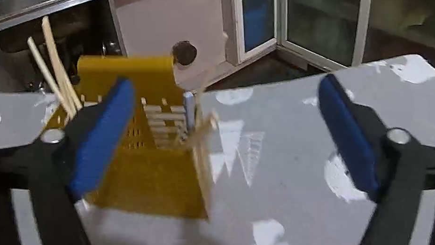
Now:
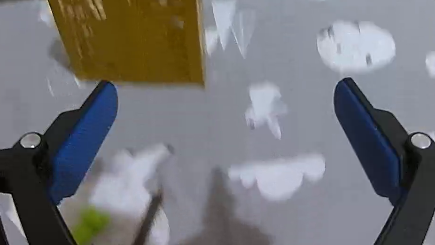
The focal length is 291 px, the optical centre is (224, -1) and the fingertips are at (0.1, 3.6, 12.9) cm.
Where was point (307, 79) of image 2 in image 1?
[311, 213]
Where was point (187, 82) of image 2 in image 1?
[191, 218]
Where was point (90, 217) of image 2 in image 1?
out of view
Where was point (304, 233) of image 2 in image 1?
out of view
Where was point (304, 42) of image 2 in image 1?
[311, 167]
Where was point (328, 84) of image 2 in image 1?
[331, 218]
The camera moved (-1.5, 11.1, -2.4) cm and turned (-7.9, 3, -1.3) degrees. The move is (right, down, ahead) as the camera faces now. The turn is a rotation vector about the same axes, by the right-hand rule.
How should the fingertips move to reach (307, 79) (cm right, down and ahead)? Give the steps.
In image 1: (311, 213)
Lens distortion: too large to triangulate
Estimated depth ≈ 30.2 cm
Right of the camera ≈ 9.1 cm
Down from the camera ≈ 8.8 cm
Offset = (right, down, depth) - fingertips = (9.1, 8.8, 30.2) - (0.1, 3.6, 12.9) = (9.0, 5.2, 17.3) cm
Between the fingers? no
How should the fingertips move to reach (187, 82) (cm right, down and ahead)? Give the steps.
In image 1: (191, 218)
Lens distortion: too large to triangulate
Estimated depth ≈ 30.0 cm
Right of the camera ≈ -4.0 cm
Down from the camera ≈ 8.9 cm
Offset = (right, down, depth) - fingertips = (-4.0, 8.9, 30.0) - (0.1, 3.6, 12.9) = (-4.1, 5.3, 17.1) cm
Between the fingers? no
